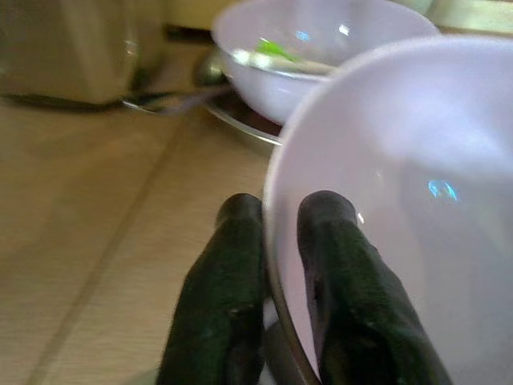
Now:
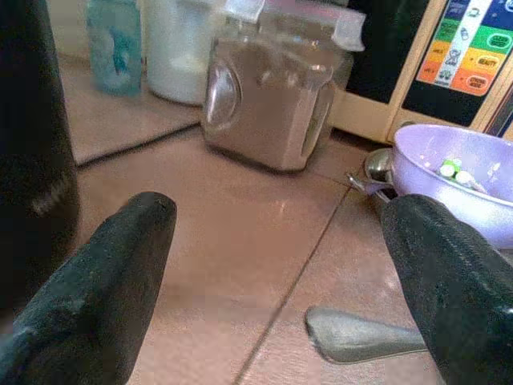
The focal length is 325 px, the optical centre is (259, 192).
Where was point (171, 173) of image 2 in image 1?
out of view
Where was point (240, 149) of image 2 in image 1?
[38, 92]
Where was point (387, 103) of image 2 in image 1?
out of view
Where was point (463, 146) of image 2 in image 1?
[310, 13]
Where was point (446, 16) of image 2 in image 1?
out of view
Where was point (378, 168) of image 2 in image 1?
[217, 69]
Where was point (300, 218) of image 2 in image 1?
[130, 160]
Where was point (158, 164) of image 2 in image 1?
out of view
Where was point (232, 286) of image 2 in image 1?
[30, 282]
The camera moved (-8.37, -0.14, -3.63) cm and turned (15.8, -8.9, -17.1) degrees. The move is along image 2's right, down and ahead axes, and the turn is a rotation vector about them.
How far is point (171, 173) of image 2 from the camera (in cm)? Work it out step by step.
Same point in image 1: out of view, so can't triangulate
Depth: about 28.3 cm
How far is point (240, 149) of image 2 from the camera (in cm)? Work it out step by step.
Same point in image 1: (38, 92)
Lens distortion: small
Without the rotation = (38, 92) rotated by (-15.8, 8.9, 17.1) degrees = (136, 143)
Disparity in x = 136 - 240 = -104 px
Pixels from centre = 136 - 259 = -123 px
Depth = (focal length * move right - pixels from centre * move ahead) / disparity = (325 * (-8.37) - (-123) * (-3.63)) / (-104) = (-2720.25 - 446.49) / (-104) = -3166.74 / (-104) = 30.4 cm
